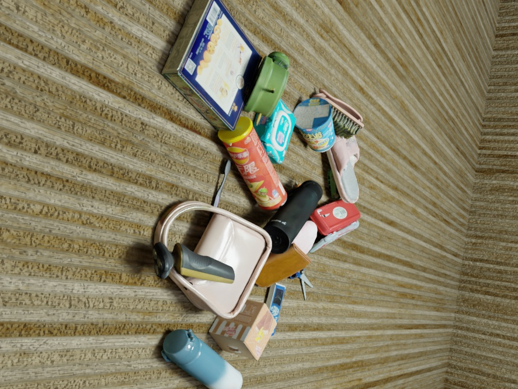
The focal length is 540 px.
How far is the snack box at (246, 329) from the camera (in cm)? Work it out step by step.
Edges: (258, 301), (232, 353)
True size parallel to the image plane ≈ 12.0 cm
Apparent size = √((258 − 232)² + (353 − 301)²) = 58 px
Distance = focal length × true size / apparent size = 540 × 12.0 / 58 = 111.7 cm
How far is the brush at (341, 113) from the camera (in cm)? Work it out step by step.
Edges: (315, 93), (355, 134)
True size parallel to the image plane ≈ 14.7 cm
Apparent size = √((355 − 315)² + (134 − 93)²) = 57 px
Distance = focal length × true size / apparent size = 540 × 14.7 / 57 = 139.3 cm
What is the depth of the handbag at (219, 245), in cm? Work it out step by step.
Edges: (154, 229), (256, 280)
True size parallel to the image plane ≈ 21.4 cm
Apparent size = √((256 − 154)² + (280 − 229)²) = 114 px
Distance = focal length × true size / apparent size = 540 × 21.4 / 114 = 101.4 cm
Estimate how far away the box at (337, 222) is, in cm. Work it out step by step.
Edges: (308, 251), (359, 224)
True size parallel to the image plane ≈ 15.7 cm
Apparent size = √((359 − 308)² + (251 − 224)²) = 58 px
Distance = focal length × true size / apparent size = 540 × 15.7 / 58 = 146.2 cm
